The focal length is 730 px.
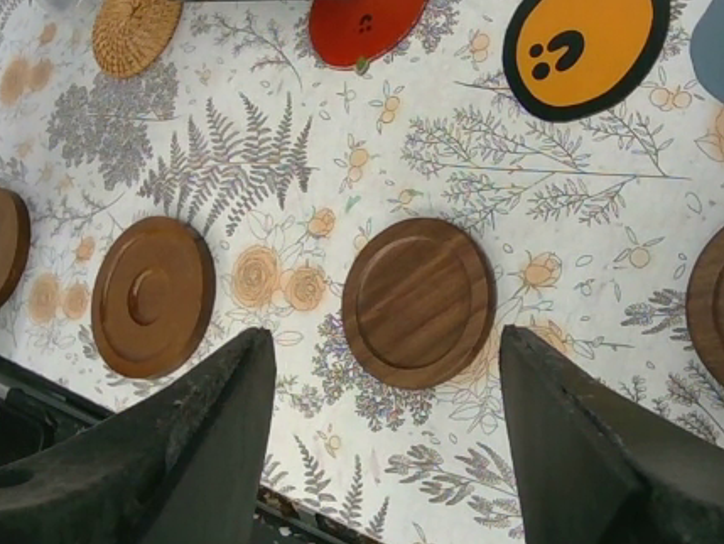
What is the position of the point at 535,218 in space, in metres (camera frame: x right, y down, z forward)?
(0.087, -0.026, 0.359)

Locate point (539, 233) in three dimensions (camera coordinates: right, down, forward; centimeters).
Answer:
(8.8, -1.9, 35.7)

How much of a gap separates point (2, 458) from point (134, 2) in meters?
0.360

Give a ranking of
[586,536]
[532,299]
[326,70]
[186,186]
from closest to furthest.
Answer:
1. [586,536]
2. [532,299]
3. [326,70]
4. [186,186]

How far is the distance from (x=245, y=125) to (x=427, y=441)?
0.792ft

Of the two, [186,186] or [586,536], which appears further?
[186,186]

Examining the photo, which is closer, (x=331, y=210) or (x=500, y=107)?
(x=500, y=107)

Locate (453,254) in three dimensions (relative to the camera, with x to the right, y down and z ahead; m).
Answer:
(0.047, -0.009, 0.375)

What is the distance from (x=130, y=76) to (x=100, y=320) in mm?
190

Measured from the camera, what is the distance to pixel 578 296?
0.341 m

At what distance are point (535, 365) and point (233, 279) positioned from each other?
1.202 ft

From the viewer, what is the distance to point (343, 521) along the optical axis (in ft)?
1.281

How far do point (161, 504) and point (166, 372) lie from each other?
414 mm

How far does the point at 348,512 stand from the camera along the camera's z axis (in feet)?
1.277

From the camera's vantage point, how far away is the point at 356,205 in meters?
0.422

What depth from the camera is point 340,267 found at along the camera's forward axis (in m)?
0.421

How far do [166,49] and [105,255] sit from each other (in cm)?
16.0

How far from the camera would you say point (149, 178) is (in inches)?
20.84

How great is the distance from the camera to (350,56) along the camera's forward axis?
0.443m

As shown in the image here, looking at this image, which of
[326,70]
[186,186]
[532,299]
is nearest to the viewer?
[532,299]

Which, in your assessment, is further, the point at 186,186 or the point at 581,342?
the point at 186,186

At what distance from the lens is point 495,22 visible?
0.392m

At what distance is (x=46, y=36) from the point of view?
2.108 ft
